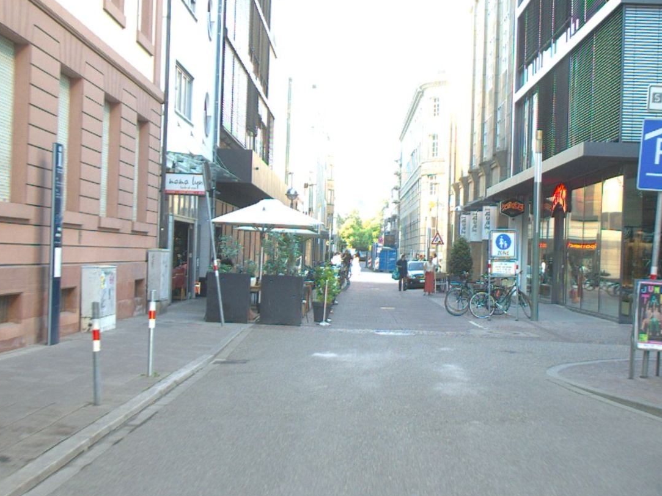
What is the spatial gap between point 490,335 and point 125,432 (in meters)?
12.2

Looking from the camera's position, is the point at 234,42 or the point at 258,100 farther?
the point at 258,100

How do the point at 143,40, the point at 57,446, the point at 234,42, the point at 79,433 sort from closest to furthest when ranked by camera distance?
the point at 57,446 → the point at 79,433 → the point at 143,40 → the point at 234,42

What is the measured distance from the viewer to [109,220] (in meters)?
18.3

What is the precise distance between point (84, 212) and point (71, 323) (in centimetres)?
188

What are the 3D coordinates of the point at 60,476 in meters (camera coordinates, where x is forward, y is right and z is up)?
(6.92, -1.90, -1.53)

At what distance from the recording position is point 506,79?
45.8m

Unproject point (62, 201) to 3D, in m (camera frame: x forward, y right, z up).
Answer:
(14.41, -3.92, 0.64)

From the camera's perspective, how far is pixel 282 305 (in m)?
20.7

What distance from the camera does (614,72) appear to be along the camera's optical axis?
82.4 ft

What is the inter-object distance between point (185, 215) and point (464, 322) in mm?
8294

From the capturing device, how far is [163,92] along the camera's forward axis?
2295cm

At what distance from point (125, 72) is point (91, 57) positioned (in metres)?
2.26

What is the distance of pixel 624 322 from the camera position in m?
24.2

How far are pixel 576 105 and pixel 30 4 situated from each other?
19.1m

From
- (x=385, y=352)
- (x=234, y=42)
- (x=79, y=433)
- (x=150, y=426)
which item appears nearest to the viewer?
(x=79, y=433)

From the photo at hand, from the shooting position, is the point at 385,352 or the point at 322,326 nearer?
the point at 385,352

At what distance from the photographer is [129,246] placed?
66.3 ft

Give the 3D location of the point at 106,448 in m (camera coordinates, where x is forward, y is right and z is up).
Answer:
(7.96, -1.81, -1.54)

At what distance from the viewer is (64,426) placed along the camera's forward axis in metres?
8.45

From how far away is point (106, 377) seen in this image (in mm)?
11593

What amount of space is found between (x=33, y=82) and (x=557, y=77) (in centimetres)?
2180

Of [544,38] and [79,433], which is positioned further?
[544,38]
